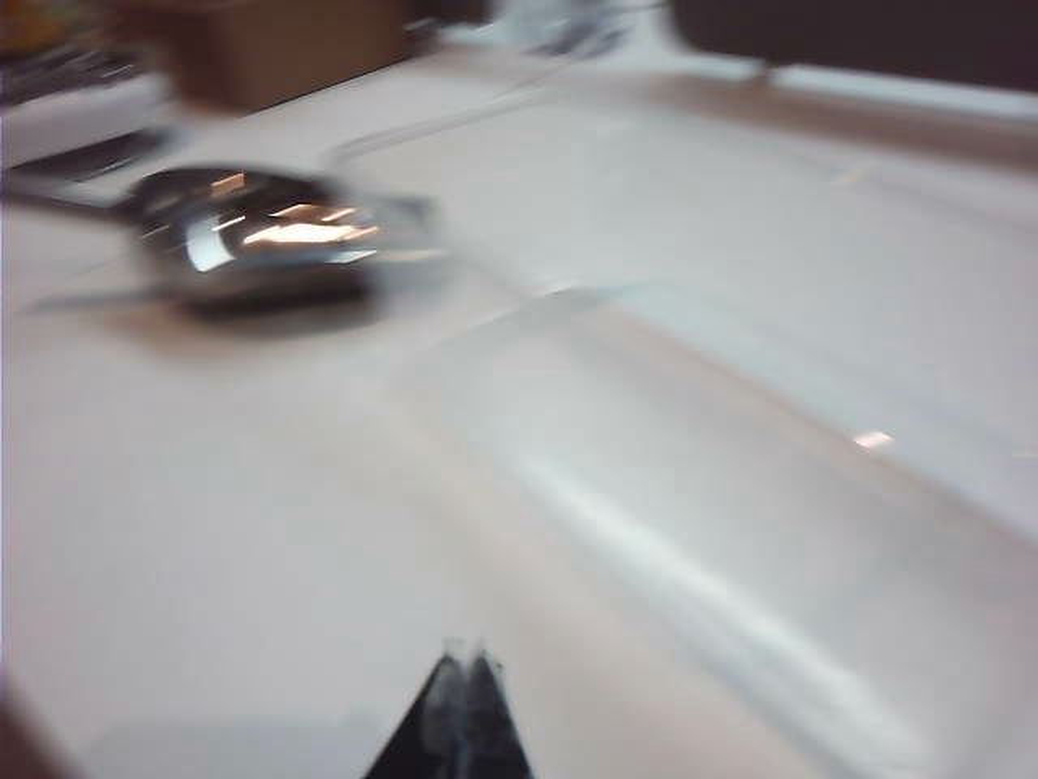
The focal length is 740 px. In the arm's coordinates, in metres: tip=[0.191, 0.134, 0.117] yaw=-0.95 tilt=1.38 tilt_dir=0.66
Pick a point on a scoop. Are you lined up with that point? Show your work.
Scoop: at (268, 237)
Where the gripper would land if lowered vertically: below the picture
Offset right in the picture ~ -0.135 m
Offset up in the picture ~ 0.296 m
Picture right, in the arm's axes = (cos(yaw), sin(yaw)) = (cos(-0.95), sin(-0.95)) = (0.582, -0.813)
Picture up, in the arm's axes = (-sin(yaw), cos(yaw)) = (0.813, 0.582)
Move = offset right * picture right + offset up * picture up = -0.135 * (0.582, -0.813) + 0.296 * (0.813, 0.582) = (0.162, 0.282) m
Goal = tip + move = (0.191, 0.134) + (0.162, 0.282) = (0.353, 0.416) m
Distance to move = sqrt(0.162**2 + 0.282**2) = 0.325 m
Lined up (within 0.02 m)? 0.325 >= 0.02, so no
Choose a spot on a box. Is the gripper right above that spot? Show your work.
Box: at (729, 487)
Where the gripper would land if lowered vertically: below the picture
Offset right in the picture ~ 0.074 m
Offset up in the picture ~ 0.145 m
Picture right, in the arm's axes = (cos(yaw), sin(yaw)) = (cos(-0.95), sin(-0.95)) = (0.582, -0.813)
Picture up, in the arm's axes = (-sin(yaw), cos(yaw)) = (0.813, 0.582)
Move = offset right * picture right + offset up * picture up = 0.074 * (0.582, -0.813) + 0.145 * (0.813, 0.582) = (0.161, 0.024) m
Goal = tip + move = (0.191, 0.134) + (0.161, 0.024) = (0.352, 0.158) m
Distance to move = sqrt(0.161**2 + 0.024**2) = 0.163 m
Lined up (within 0.02 m)? 0.163 >= 0.02, so no
